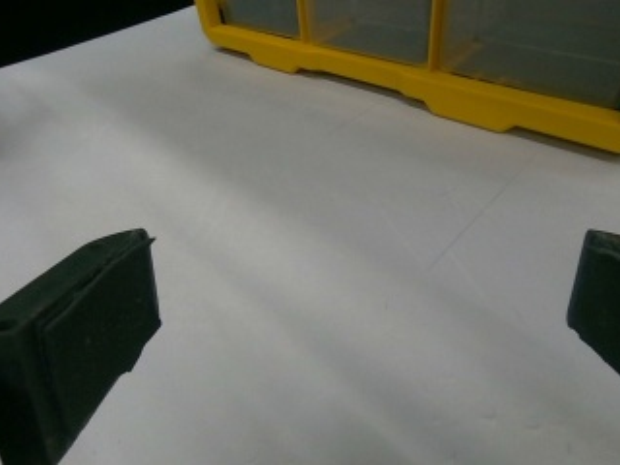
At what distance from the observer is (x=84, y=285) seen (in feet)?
0.23

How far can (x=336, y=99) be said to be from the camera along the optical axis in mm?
327

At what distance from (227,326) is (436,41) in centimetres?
21.9

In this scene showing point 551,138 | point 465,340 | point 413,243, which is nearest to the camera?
point 465,340

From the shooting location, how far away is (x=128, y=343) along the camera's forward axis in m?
0.08

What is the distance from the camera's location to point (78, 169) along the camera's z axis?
293 millimetres

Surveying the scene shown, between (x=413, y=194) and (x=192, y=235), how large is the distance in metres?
0.12

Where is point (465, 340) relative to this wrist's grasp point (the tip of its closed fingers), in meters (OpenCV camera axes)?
(0.048, 0.036, 0.051)

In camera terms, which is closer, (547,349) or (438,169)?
(547,349)

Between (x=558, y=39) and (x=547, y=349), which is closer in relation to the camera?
(x=547, y=349)

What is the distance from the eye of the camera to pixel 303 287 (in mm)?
193

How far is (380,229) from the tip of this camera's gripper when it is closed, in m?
0.10

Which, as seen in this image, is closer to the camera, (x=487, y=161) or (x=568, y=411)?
(x=568, y=411)

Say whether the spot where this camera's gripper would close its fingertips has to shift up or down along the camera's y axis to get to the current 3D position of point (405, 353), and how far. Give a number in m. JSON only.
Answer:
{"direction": "down", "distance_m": 0.041}

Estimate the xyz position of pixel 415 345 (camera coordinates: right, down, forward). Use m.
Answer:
(0.042, 0.044, 0.164)

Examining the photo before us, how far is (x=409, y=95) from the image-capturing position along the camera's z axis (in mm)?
299

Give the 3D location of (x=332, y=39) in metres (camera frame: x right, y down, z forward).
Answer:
(0.018, -0.153, 0.332)

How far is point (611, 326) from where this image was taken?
7.5 centimetres

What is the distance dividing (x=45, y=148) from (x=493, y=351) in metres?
0.33

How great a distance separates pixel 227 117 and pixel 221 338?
0.657 ft

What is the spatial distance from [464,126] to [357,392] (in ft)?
0.65

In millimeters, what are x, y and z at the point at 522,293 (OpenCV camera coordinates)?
(90, 26, 175)

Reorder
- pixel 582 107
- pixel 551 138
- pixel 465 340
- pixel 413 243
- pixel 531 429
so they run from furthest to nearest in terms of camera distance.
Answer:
1. pixel 551 138
2. pixel 582 107
3. pixel 413 243
4. pixel 465 340
5. pixel 531 429

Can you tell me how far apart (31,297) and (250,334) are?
119 millimetres

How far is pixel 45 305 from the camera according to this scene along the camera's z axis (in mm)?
62

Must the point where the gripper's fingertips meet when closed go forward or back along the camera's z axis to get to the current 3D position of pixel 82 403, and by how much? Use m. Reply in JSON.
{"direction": "back", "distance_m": 0.045}

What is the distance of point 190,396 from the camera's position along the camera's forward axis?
16.0 centimetres
